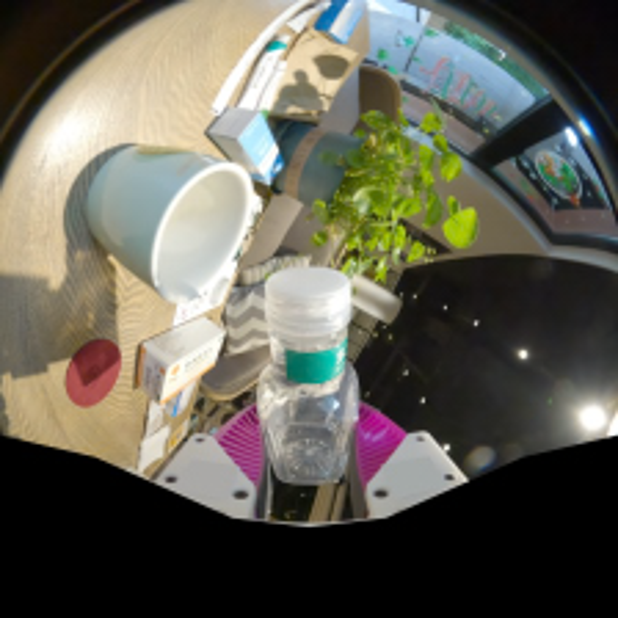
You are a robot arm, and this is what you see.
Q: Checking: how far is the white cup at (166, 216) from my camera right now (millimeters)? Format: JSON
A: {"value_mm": 80}
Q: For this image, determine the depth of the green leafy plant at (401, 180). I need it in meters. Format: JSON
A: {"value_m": 0.27}
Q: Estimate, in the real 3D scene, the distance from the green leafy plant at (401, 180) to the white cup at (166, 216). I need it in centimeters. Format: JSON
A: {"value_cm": 30}
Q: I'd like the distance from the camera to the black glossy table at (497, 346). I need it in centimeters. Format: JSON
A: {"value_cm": 233}
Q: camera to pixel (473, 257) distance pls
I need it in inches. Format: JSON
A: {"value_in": 127}
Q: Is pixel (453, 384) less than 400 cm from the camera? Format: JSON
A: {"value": true}
